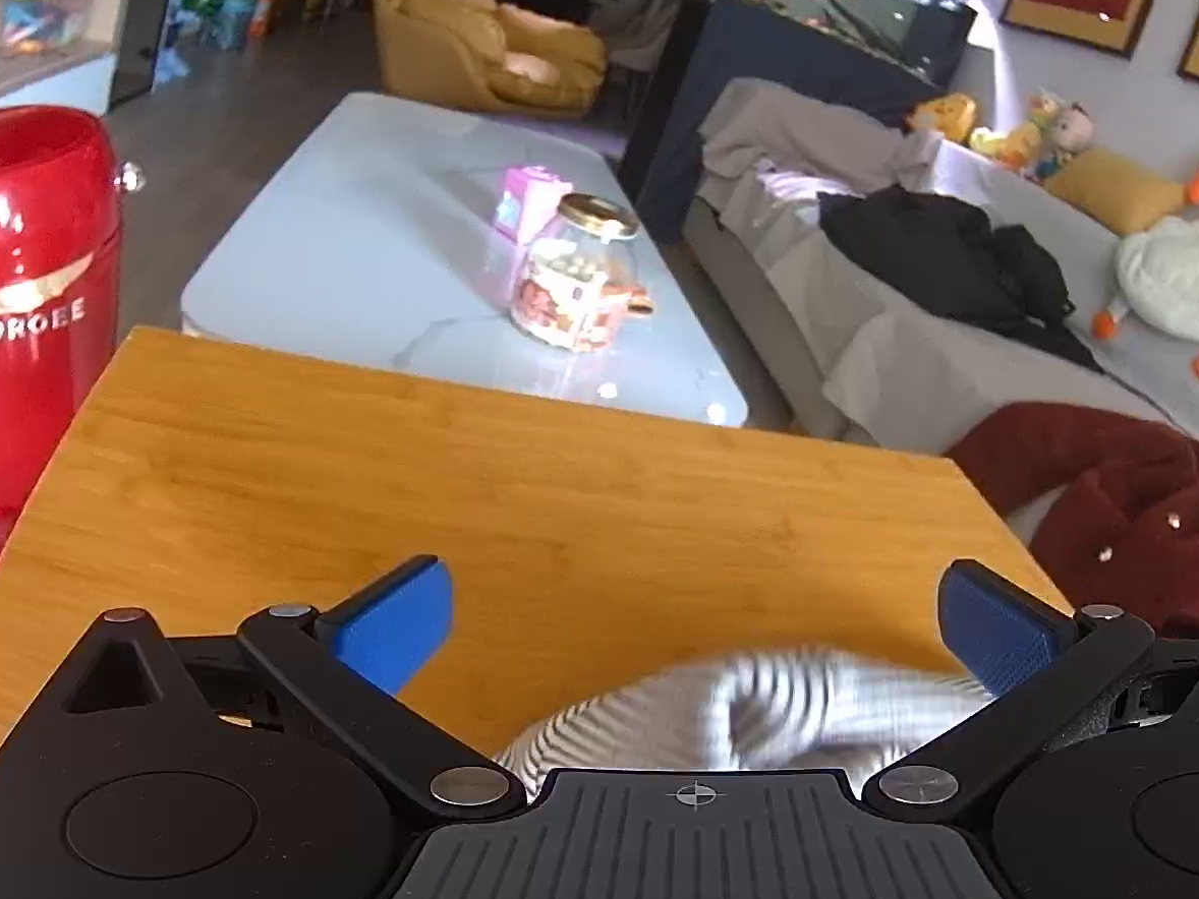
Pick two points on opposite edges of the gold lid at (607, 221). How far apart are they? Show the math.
Physical size ≈ 8.3 cm
Opposite edges: (562, 198), (635, 235)
Apparent size = √((635 - 562)² + (235 - 198)²) = 82 px
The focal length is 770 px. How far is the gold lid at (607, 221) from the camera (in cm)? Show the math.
Depth = focal length · physical size / apparent size = 770 · 8.3 / 82 = 77.9 cm
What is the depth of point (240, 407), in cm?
33.7
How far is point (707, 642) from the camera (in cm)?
32.8
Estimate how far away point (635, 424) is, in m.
0.469
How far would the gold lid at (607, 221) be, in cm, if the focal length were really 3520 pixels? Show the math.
Depth = focal length · physical size / apparent size = 3520 · 8.3 / 82 = 356.3 cm
